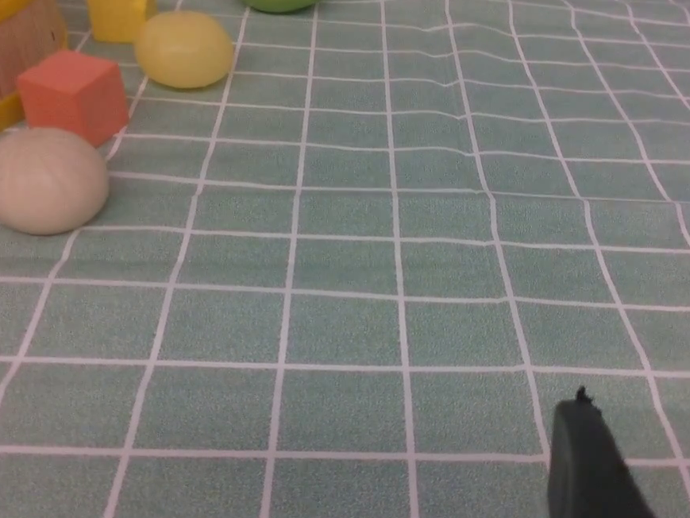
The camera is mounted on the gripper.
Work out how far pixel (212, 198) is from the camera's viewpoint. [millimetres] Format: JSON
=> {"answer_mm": 354}
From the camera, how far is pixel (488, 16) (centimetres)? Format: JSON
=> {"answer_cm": 52.0}
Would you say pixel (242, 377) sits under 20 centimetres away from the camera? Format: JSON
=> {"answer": false}
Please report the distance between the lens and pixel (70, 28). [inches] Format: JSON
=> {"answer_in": 18.9}
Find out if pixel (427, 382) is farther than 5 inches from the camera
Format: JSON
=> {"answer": true}
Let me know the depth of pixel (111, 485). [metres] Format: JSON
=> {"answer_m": 0.237}
